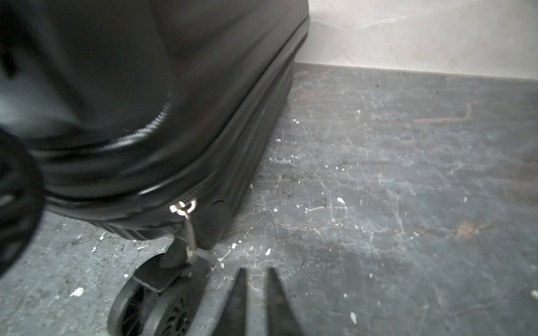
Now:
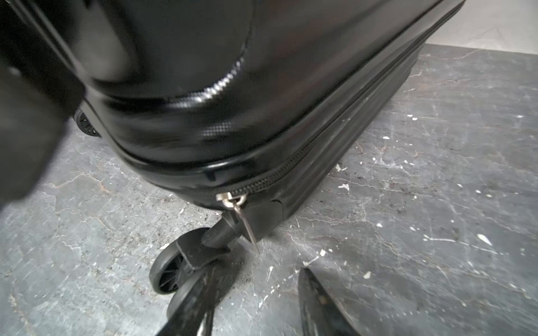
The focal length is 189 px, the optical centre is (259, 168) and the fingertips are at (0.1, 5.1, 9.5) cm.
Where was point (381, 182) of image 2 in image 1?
[276, 176]
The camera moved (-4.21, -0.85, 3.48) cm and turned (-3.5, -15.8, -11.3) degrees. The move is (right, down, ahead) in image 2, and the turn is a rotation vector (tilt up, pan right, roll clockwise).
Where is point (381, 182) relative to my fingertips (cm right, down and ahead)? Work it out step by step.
Match in image 1: (276, 176)
Lens distortion: small
Without the rotation = (276, 176) rotated by (3.5, 15.8, 11.3) degrees = (330, 173)
Disparity in x = 330 − 381 = -51 px
Pixels from centre = 330 − 259 = 71 px
Depth = (focal length × move right − pixels from centre × move ahead) / disparity = (189 × (-4.21) − 71 × 3.48) / (-51) = (-795.69 − 247.08) / (-51) = -1042.77 / (-51) = 20.4 cm
Right of the camera = (x − centre x) × depth / focal length = (381 − 259) × 20.4 / 189 = 13.2 cm
Down from the camera = (y − centre y) × depth / focal length = (182 − 168) × 20.4 / 189 = 1.5 cm
Offset = (right, down, depth) − fingertips = (13.2, 1.5, 20.4) − (0.1, 5.1, 9.5) = (13.1, -3.6, 10.9) cm
Between the fingers? no
